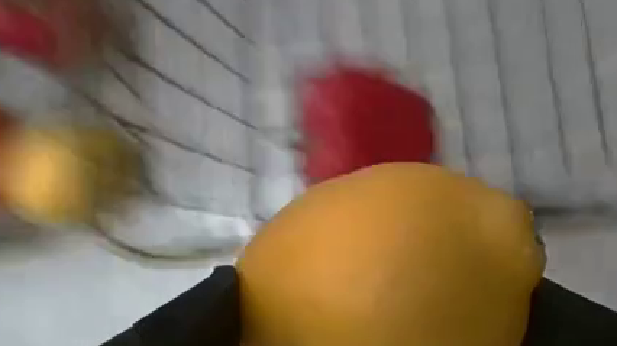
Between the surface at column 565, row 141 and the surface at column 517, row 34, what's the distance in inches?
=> As the crow flies, the surface at column 565, row 141 to the surface at column 517, row 34 is 2.8 in.
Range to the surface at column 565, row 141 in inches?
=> From the viewpoint of this photo, the surface at column 565, row 141 is 10.6 in away.
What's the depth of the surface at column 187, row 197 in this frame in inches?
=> From where the picture was taken, the surface at column 187, row 197 is about 11.3 in away.
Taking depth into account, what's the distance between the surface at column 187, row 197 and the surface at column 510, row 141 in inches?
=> Straight-line distance, the surface at column 187, row 197 to the surface at column 510, row 141: 7.7 in.
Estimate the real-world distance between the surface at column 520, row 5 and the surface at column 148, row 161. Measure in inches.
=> Taking depth into account, the surface at column 520, row 5 and the surface at column 148, row 161 are 9.6 in apart.
